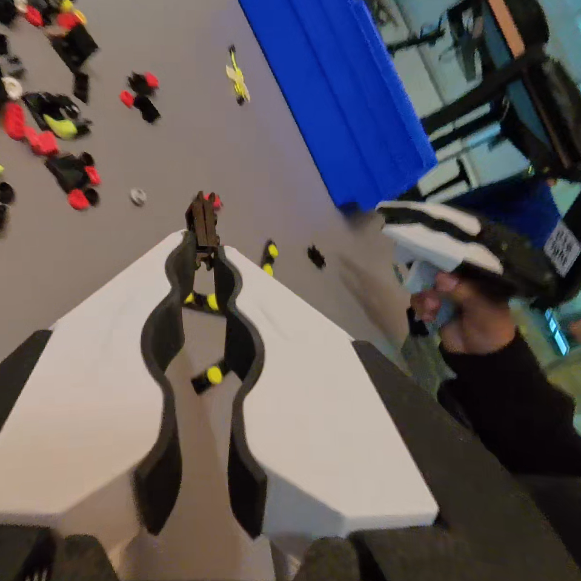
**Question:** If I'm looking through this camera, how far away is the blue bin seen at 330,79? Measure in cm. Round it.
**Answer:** about 53 cm

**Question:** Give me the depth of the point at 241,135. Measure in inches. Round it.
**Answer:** about 16 in

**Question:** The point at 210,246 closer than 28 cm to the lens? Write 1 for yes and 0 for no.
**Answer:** 1

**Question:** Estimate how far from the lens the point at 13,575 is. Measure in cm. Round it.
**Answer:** about 5 cm

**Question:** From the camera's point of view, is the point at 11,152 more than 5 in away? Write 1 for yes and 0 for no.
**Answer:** 1

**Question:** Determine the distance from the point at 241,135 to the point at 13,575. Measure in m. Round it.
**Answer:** about 0.39 m

